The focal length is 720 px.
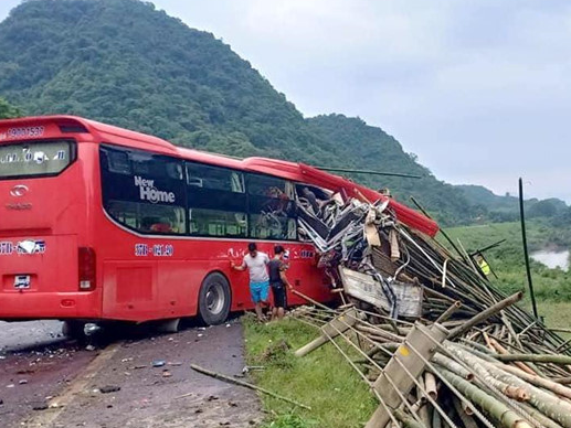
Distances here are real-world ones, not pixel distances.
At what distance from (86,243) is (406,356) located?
565cm

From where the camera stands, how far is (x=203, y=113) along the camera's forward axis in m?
67.7

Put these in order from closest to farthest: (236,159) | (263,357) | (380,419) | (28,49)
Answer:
(380,419), (263,357), (236,159), (28,49)

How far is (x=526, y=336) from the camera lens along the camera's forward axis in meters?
10.1

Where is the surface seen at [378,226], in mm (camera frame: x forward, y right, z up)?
(11959, 1532, -210)

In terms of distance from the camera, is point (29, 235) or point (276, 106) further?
point (276, 106)

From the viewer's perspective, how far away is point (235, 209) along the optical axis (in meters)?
13.1

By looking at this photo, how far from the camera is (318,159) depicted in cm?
6285

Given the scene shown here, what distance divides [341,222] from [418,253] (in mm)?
2583

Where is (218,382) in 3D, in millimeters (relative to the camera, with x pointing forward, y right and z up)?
(7561, -702, -1755)

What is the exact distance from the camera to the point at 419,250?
11.7 metres

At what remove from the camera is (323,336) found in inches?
355

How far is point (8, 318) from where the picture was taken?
1036cm

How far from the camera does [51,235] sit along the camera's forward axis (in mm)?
9991

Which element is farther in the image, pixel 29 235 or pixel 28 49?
pixel 28 49

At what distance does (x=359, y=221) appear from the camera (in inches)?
512

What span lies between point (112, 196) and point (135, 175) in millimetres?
590

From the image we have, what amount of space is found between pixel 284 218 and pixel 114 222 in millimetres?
5061

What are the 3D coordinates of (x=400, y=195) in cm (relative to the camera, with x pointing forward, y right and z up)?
(6237, 989, 157)

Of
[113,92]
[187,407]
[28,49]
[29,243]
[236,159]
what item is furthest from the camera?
[28,49]

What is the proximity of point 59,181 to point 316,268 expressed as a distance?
7.06 meters

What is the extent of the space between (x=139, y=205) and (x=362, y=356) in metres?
4.45

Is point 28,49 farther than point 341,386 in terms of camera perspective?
Yes
